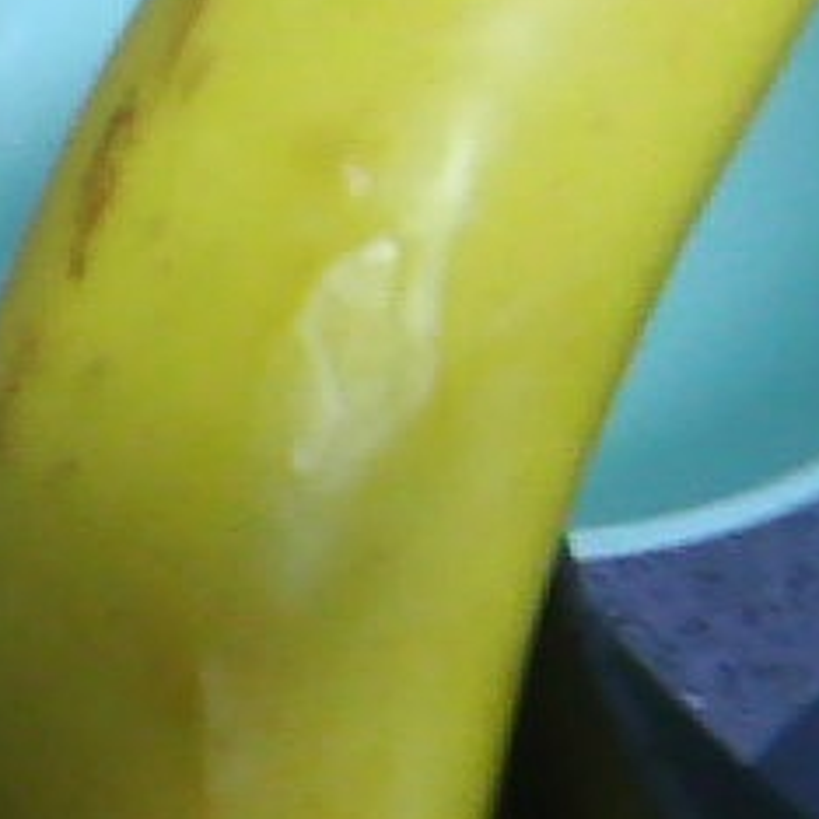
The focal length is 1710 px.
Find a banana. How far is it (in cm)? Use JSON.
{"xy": [439, 75], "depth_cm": 9.4}
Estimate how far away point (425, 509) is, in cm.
9.3
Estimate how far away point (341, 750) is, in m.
0.093
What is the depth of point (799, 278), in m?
0.264
